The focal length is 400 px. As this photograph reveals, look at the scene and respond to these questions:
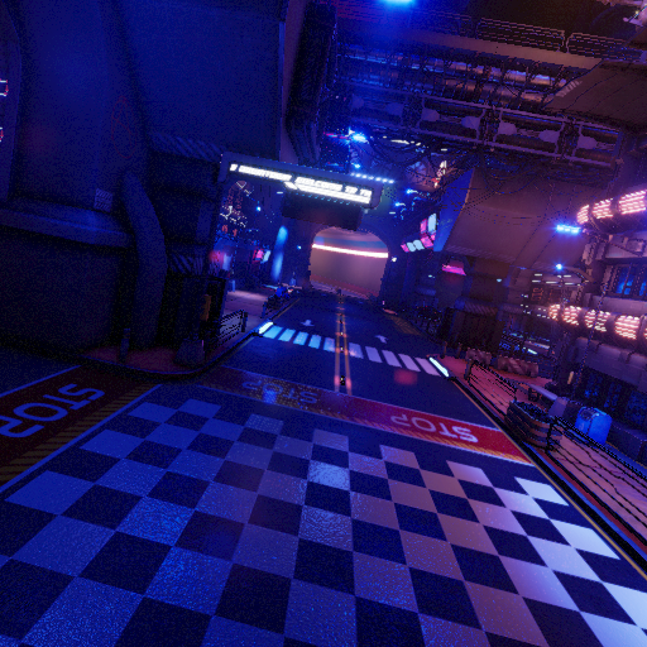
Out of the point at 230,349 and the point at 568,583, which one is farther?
the point at 230,349

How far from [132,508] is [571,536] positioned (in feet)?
29.0

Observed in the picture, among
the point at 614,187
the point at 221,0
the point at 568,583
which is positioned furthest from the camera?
the point at 614,187

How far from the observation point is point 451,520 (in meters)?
8.57

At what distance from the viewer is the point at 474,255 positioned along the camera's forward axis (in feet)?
113

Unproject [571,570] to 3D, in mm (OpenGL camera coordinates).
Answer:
(4502, -4492, -7897)

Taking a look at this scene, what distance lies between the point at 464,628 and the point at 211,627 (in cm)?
349

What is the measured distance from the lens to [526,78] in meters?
24.9

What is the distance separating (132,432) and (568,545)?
942 centimetres

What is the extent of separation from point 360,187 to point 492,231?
74.9ft

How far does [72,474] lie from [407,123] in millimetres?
27158

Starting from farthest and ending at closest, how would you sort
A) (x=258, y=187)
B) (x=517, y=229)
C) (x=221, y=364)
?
(x=258, y=187) → (x=517, y=229) → (x=221, y=364)

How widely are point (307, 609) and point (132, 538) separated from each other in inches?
107

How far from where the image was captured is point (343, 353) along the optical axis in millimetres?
22161

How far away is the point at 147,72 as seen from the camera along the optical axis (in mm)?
12504

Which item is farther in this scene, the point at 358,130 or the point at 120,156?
the point at 358,130

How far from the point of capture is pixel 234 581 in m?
5.68

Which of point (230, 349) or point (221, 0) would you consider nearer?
point (221, 0)

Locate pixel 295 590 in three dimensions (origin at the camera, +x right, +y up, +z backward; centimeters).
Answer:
(-42, -373, -581)

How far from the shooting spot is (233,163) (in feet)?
42.4

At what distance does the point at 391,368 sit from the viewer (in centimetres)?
2111

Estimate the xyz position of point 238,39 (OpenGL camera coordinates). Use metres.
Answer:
(-2.52, 8.32, -11.37)

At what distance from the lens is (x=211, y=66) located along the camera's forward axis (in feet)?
39.6
